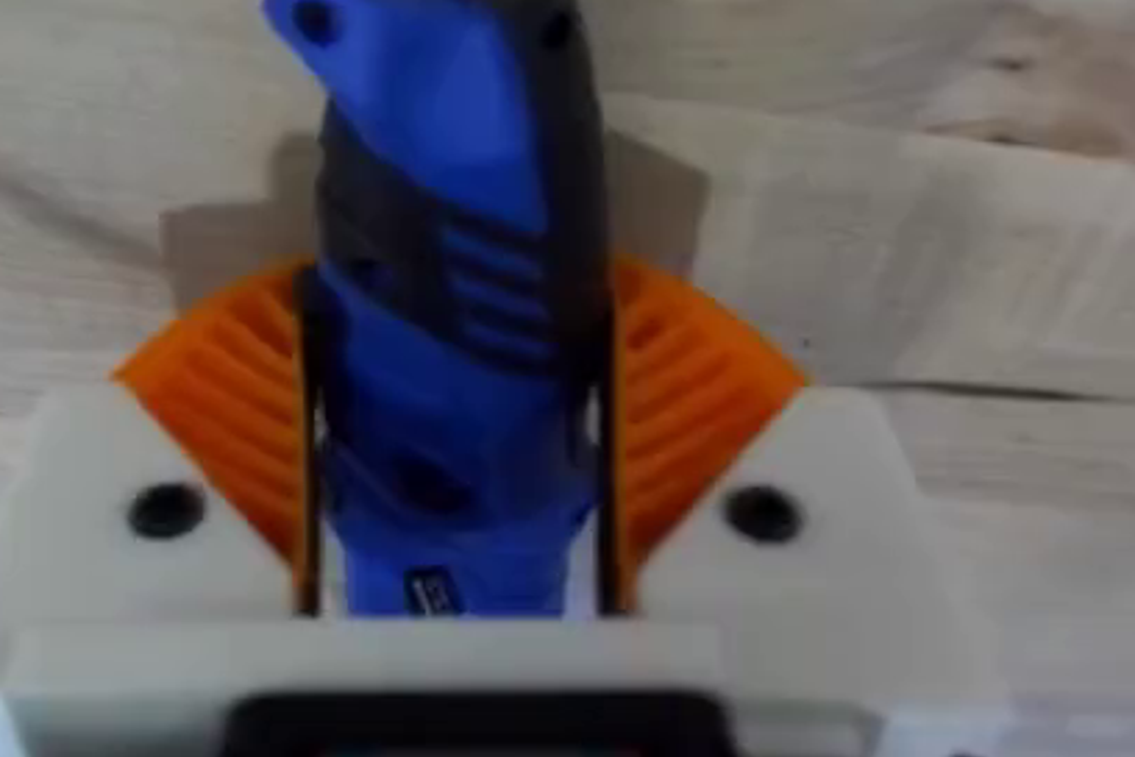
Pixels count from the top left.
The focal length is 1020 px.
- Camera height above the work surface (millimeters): 164
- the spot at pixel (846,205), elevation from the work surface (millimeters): 0
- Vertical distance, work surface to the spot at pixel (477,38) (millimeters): 44
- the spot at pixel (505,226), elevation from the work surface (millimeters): 48
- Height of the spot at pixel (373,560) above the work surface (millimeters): 47
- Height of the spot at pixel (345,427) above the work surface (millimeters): 44
